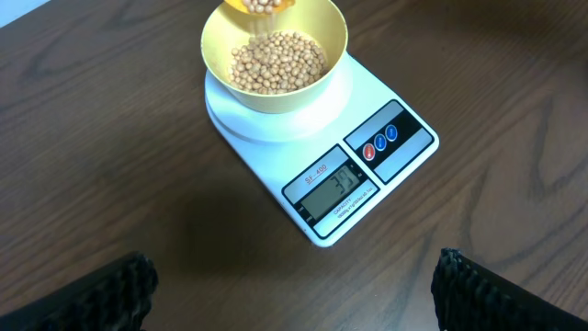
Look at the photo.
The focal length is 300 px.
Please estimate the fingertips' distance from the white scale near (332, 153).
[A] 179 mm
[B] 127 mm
[A]
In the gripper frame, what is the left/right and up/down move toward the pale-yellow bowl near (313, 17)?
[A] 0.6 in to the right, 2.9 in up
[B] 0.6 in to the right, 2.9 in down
[A]
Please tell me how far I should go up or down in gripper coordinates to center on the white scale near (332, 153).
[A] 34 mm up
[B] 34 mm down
[B]
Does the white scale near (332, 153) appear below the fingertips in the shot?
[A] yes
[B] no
[B]
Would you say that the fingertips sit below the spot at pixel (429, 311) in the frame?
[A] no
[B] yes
[A]
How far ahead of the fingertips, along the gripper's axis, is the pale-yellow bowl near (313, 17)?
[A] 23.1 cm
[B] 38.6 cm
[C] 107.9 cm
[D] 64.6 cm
[A]
